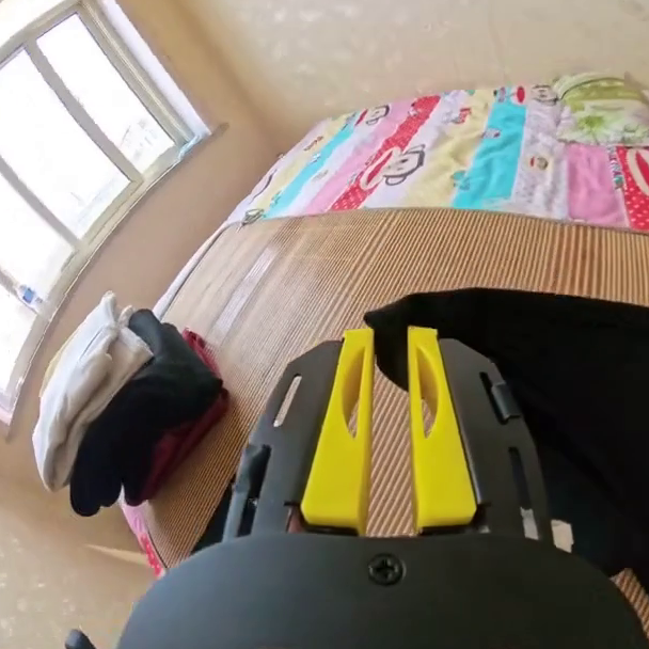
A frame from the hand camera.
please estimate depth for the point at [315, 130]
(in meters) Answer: The point at [315, 130] sits about 1.231 m away.
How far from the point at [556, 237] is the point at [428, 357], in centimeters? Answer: That's roughly 41.1 cm.
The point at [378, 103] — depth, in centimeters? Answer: I'd say 105.8 cm.
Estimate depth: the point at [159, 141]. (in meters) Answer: Somewhere near 1.373 m.
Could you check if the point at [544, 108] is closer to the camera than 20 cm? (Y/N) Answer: N
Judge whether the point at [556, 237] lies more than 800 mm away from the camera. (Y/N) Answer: N
